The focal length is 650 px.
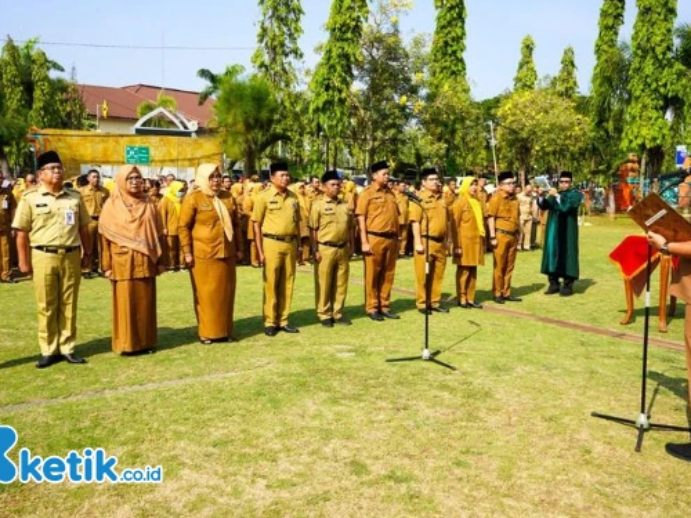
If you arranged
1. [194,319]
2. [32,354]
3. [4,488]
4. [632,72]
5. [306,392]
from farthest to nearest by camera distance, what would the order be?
[632,72], [194,319], [32,354], [306,392], [4,488]

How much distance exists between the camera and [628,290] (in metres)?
8.61

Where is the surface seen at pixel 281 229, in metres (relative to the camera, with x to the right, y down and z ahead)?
(-0.76, -0.34, 7.71)

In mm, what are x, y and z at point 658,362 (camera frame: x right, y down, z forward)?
(3156, 1045, 6620)

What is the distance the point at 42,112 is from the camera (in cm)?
4242

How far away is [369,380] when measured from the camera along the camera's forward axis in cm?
584

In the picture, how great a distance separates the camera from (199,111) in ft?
260

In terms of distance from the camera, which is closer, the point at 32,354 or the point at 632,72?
the point at 32,354

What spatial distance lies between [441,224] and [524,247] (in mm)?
9626

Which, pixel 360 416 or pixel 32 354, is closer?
pixel 360 416

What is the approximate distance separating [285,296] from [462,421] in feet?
11.4

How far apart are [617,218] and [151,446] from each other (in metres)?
29.7

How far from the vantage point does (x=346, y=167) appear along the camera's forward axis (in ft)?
143

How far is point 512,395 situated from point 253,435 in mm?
2233

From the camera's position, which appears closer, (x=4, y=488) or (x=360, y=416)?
(x=4, y=488)

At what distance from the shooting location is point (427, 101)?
3076 centimetres

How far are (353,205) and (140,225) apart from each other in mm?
4121

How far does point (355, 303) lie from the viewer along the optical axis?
32.7ft

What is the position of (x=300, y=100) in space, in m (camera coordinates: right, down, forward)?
(-2.29, -8.10, 33.26)

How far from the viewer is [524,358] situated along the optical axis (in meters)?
6.67

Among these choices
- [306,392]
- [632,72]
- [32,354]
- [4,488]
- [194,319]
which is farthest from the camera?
[632,72]

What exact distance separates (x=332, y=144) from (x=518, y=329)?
74.4ft

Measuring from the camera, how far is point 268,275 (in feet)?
25.6
